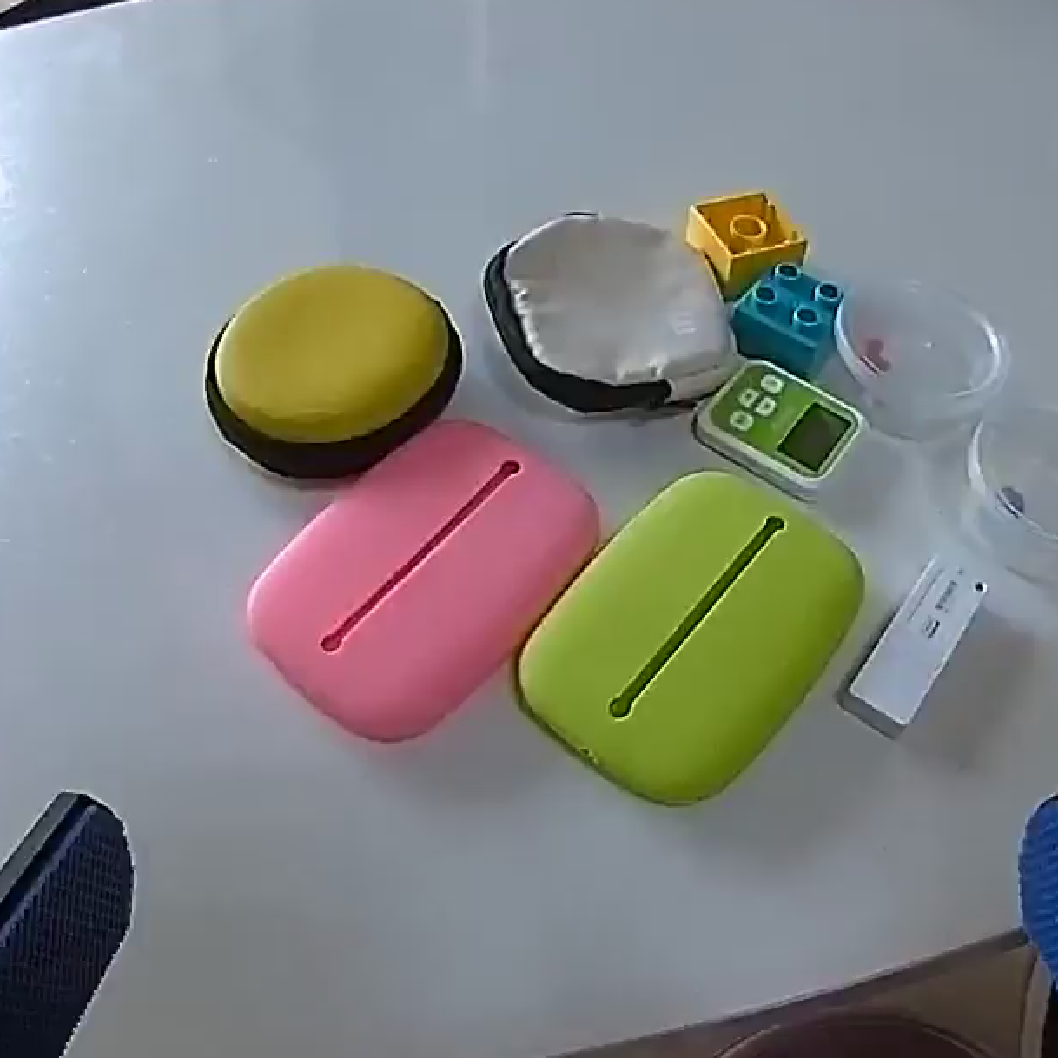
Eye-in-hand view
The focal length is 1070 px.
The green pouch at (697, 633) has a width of 6.8 centimeters.
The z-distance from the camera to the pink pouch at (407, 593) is 28.2 centimeters.
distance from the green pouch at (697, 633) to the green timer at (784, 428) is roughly 8.7 centimeters
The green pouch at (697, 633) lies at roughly 27.8 centimeters from the camera.
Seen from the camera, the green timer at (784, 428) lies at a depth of 33.3 centimeters.
